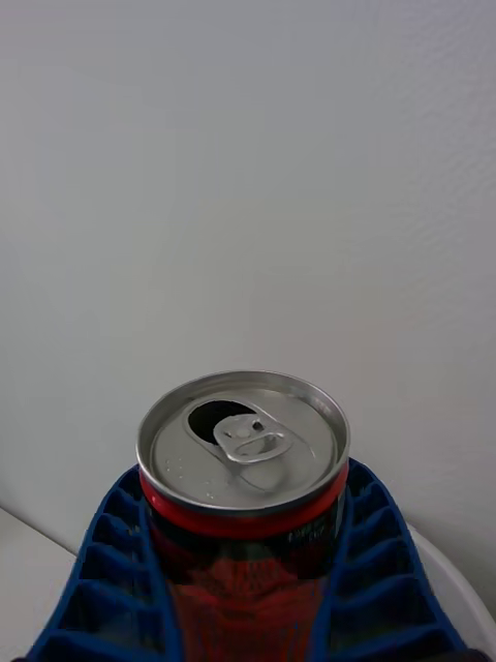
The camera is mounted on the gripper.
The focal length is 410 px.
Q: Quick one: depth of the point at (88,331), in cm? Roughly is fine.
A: 34 centimeters, roughly.
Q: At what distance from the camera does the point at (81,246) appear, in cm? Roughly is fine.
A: 30 centimeters from the camera.
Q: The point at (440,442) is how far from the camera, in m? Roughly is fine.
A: Estimated at 0.22 meters.
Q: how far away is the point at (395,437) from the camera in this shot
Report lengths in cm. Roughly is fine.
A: Roughly 23 centimeters from the viewpoint.
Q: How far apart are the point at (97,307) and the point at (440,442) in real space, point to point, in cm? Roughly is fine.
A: The distance is about 26 centimeters.
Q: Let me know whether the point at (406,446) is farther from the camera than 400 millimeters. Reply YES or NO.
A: NO
